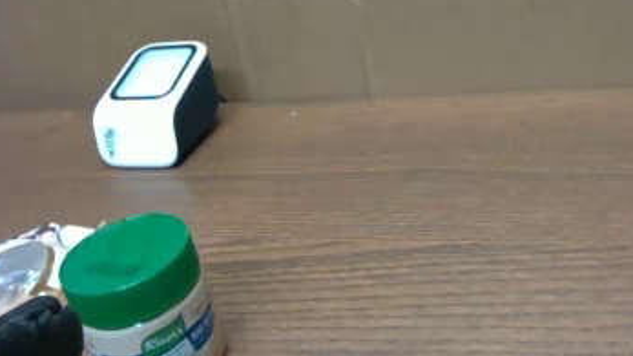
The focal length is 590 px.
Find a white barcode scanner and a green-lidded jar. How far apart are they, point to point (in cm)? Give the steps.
White barcode scanner: at (155, 114), depth ≈ 55.6 cm
Green-lidded jar: at (130, 269), depth ≈ 29.2 cm
Offset in the image plane ≈ 11.7 cm
Depth offset = 55.6 - 29.2 = 26.4 cm
Straight-line distance = √(offset in the image plane² + depth offset²) = √(11.7² + 26.4²) = 28.9 cm
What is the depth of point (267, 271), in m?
0.411
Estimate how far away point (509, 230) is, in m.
0.416
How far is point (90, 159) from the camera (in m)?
0.616
